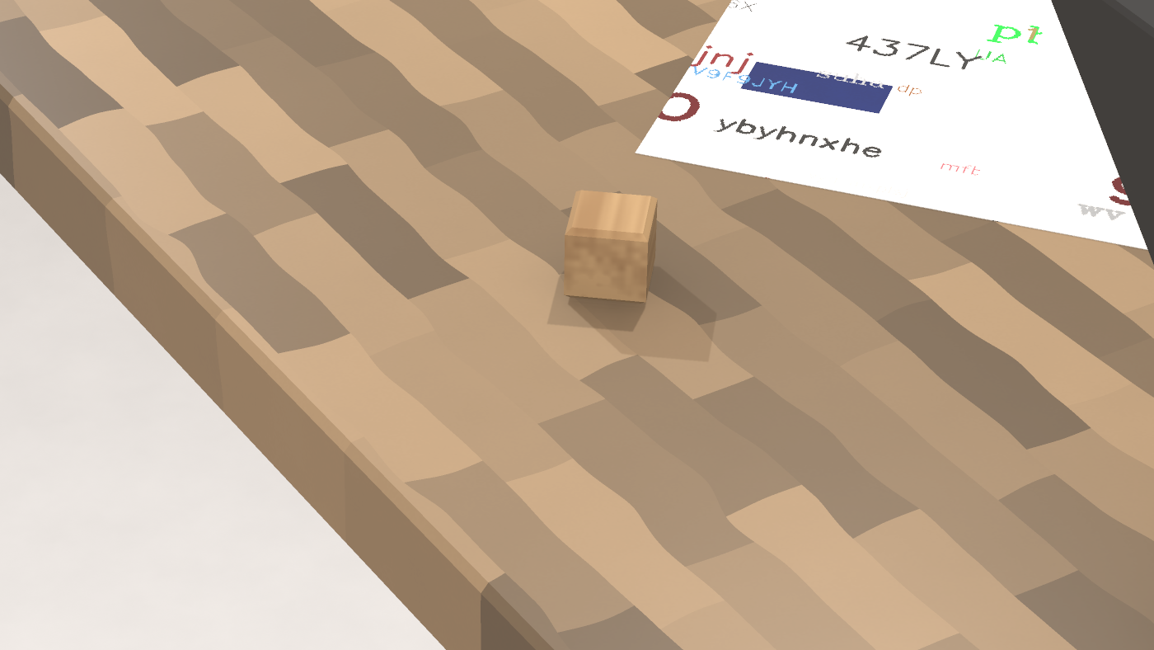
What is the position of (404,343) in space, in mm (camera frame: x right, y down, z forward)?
(-41, 4, 760)

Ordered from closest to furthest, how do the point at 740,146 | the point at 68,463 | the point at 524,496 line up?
the point at 524,496, the point at 740,146, the point at 68,463

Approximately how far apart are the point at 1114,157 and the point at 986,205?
0.22 m

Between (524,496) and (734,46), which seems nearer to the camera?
(524,496)

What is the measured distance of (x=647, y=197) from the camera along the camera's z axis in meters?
0.78

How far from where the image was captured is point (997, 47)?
88.4cm

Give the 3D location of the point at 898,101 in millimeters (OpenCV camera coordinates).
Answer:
(86, -60, 859)

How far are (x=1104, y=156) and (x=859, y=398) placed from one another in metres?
0.13

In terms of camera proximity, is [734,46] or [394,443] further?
[734,46]

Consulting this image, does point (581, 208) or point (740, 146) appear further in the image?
point (740, 146)

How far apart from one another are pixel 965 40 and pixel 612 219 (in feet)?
0.53

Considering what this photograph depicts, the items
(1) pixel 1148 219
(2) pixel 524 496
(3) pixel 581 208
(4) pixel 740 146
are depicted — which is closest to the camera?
(1) pixel 1148 219

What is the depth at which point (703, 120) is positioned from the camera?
849 mm

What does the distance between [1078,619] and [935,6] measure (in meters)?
0.27

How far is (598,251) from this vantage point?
2.518 ft

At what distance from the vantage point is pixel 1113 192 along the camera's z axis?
2.697 ft

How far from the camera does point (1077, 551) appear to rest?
698 millimetres

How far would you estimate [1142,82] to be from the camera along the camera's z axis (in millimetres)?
550

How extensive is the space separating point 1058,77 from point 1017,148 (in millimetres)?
41

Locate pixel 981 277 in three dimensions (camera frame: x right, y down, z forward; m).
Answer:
(0.099, -0.012, 0.788)

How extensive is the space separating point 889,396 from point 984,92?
14.7 centimetres

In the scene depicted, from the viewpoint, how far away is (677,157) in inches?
32.78

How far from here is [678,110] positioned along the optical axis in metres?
0.85
